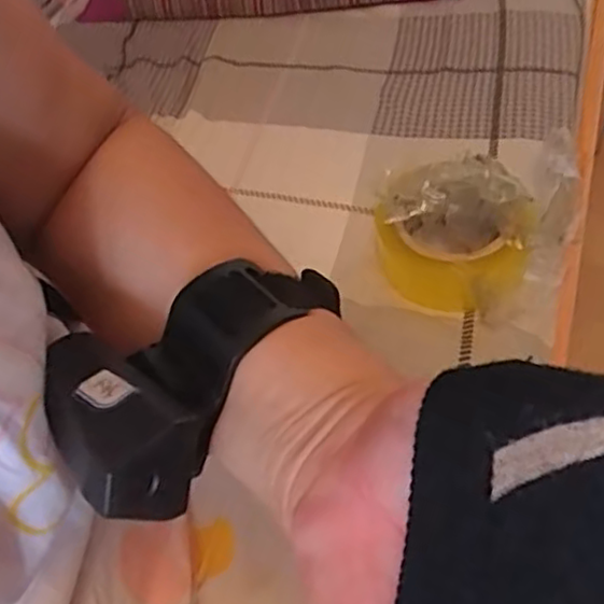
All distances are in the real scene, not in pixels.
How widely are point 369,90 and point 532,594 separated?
0.635 meters

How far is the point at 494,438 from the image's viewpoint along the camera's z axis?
0.154 m

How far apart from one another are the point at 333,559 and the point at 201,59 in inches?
28.62

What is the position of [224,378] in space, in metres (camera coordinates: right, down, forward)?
(-0.024, 0.023, 0.228)

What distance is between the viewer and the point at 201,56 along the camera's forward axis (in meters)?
0.814

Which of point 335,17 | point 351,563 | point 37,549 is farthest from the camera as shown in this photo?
point 335,17

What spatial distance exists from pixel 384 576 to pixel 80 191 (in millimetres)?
179

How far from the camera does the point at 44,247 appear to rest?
274 mm

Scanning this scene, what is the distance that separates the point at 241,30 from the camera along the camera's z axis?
2.760ft

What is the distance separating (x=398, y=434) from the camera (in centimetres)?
17.6

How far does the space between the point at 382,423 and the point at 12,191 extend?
160 millimetres

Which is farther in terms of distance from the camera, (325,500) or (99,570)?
(99,570)

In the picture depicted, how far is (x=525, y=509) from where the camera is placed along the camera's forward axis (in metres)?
0.149

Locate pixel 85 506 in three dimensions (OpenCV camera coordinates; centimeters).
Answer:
(-7.9, 7.4, 27.1)

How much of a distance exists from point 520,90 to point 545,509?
0.599 metres

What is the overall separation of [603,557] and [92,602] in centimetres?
20.2

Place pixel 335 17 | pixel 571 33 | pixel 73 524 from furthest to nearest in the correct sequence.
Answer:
pixel 335 17 > pixel 571 33 > pixel 73 524

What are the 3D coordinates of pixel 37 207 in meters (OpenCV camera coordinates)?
(-0.099, -0.036, 0.268)

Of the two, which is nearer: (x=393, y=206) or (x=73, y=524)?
(x=73, y=524)

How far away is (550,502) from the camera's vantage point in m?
0.147

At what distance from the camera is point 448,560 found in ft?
0.508

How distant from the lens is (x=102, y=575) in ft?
0.927

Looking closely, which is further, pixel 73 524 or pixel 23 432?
pixel 73 524
